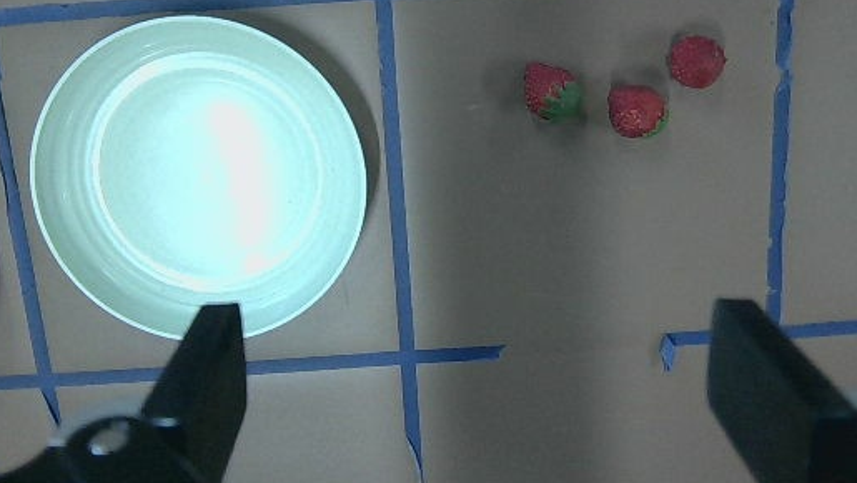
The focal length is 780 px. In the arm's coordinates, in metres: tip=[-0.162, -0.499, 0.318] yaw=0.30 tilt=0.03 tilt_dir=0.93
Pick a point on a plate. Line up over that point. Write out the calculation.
Plate: at (197, 165)
Going straight down, the gripper lands at: (436, 98)
Offset right in the picture ≈ -0.148 m
Offset up in the picture ≈ -0.038 m
Picture right, in the arm's axes = (cos(yaw), sin(yaw)) = (cos(0.30), sin(0.30)) = (0.955, 0.296)
Picture up, in the arm's axes = (-sin(yaw), cos(yaw)) = (-0.296, 0.955)
Move = offset right × picture right + offset up × picture up = -0.148 × (0.955, 0.296) + (-0.038) × (-0.296, 0.955) = (-0.130, -0.080) m
Goal = tip + move = (-0.162, -0.499) + (-0.130, -0.080) = (-0.292, -0.579) m
Distance to move = √((-0.130)² + (-0.080)²) = 0.153 m
Lined up before moving (within 0.02 m)? 0.153 ≥ 0.02, so no
